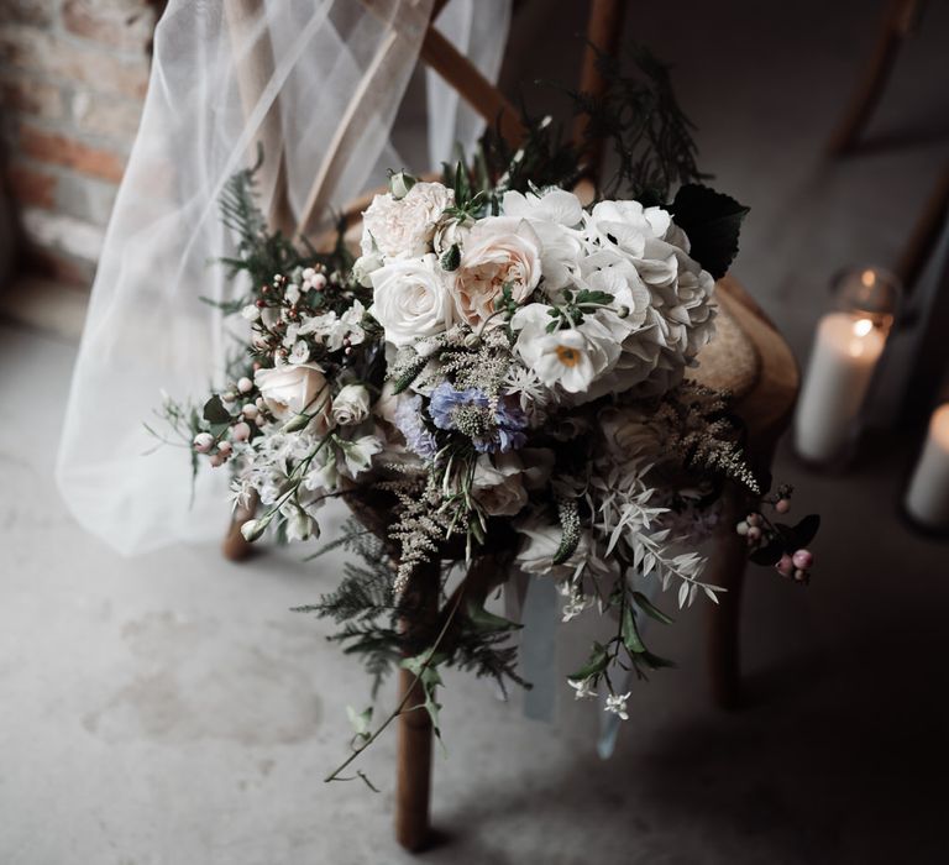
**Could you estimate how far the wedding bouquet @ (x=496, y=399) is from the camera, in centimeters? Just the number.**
100.7

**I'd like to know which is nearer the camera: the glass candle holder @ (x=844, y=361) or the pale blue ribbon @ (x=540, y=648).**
pale blue ribbon

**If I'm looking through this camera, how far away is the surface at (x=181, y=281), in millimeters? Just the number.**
1281

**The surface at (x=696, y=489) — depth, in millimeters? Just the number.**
1093

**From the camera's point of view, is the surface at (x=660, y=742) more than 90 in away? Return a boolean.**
False

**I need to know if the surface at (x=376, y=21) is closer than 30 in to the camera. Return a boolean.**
False

